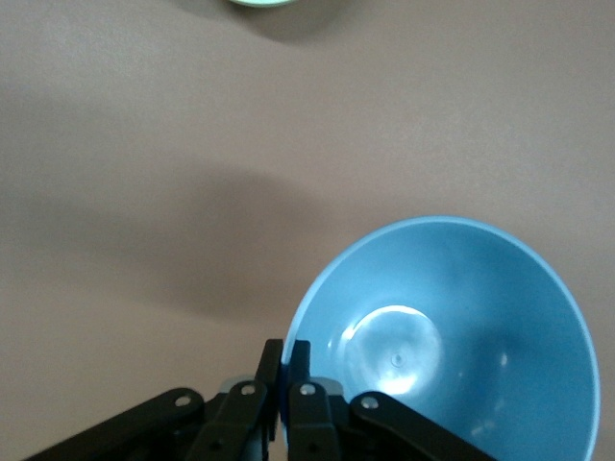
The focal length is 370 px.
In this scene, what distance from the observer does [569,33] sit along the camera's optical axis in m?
0.312

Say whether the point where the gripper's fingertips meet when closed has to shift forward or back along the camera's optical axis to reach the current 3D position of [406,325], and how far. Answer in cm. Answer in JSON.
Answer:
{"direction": "forward", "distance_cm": 3.4}

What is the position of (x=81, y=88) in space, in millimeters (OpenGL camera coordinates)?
(-178, 113, -287)

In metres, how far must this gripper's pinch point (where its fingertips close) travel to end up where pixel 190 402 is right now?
0.061

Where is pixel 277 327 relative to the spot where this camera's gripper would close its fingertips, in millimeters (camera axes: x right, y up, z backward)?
(-21, -26, -190)

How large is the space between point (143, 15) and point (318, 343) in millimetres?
272

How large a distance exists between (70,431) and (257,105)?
1.180 ft

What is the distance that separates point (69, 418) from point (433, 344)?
360 mm

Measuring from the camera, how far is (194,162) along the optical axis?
1.015ft

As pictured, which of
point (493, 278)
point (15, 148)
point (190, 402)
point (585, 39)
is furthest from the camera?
point (585, 39)

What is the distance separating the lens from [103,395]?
1.166ft

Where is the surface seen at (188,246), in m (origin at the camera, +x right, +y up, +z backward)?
(-0.107, -0.010, -0.327)

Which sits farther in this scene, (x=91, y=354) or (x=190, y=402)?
(x=91, y=354)

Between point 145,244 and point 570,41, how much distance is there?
40.3 cm

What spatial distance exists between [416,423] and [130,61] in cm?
31.1

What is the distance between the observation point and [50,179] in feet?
0.988

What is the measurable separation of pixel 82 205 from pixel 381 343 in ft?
0.878

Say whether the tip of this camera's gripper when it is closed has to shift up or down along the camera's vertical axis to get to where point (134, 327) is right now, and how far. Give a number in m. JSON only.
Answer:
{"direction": "down", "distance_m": 0.024}

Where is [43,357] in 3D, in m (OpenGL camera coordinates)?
(-0.246, -0.114, -0.340)

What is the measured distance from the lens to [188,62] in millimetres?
290

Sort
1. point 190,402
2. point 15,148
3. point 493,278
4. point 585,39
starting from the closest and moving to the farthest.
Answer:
point 190,402
point 493,278
point 15,148
point 585,39

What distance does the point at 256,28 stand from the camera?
28.8cm

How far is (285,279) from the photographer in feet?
1.127

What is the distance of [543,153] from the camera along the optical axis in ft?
1.105

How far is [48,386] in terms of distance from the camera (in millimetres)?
348

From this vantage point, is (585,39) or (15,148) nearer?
(15,148)

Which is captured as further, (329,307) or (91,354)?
(91,354)
